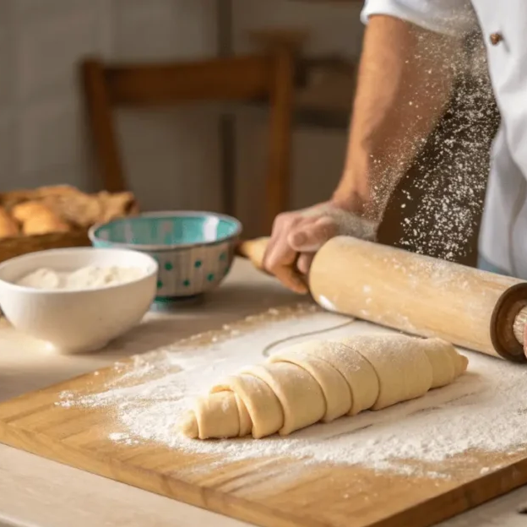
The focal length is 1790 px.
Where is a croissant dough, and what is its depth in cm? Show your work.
Location: (322, 384)
Endpoints: (182, 418), (462, 355)
Span in pixels = sqrt((462 - 182)**2 + (418 - 355)**2) = 287 px
Actual span ~ 23.8 cm
Depth = focal length * actual span / span in pixels = 1790 * 23.8 / 287 = 148.4 cm
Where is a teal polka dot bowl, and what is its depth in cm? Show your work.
Location: (176, 247)
Endpoints: (88, 231), (231, 259)
Span in pixels = sqrt((231 - 88)**2 + (259 - 231)**2) = 146 px
Actual span ~ 15.0 cm
Depth = focal length * actual span / span in pixels = 1790 * 15.0 / 146 = 183.9 cm
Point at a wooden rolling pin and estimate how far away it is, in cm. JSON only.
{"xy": [428, 298], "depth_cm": 166.7}
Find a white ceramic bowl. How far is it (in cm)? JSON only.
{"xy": [75, 306], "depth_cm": 164.7}
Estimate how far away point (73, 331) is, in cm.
165.8
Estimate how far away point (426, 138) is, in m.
1.797
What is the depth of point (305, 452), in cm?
142.5
